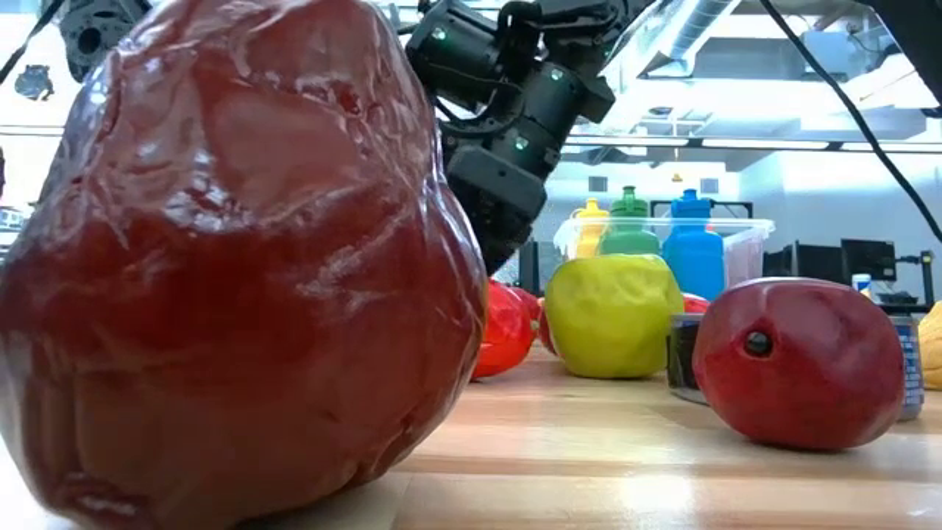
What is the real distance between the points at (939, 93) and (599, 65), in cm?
27.8
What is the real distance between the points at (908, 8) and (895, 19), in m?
0.013
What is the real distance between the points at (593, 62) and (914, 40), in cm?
26.3
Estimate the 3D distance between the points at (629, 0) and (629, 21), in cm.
1.5
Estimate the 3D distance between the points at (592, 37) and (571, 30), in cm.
1.6
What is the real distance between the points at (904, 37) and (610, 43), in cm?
25.7
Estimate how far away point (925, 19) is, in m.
0.370
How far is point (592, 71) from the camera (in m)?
0.382
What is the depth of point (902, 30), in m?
0.387
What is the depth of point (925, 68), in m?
0.388
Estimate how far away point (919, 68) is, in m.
0.391
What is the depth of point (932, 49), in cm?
37.6
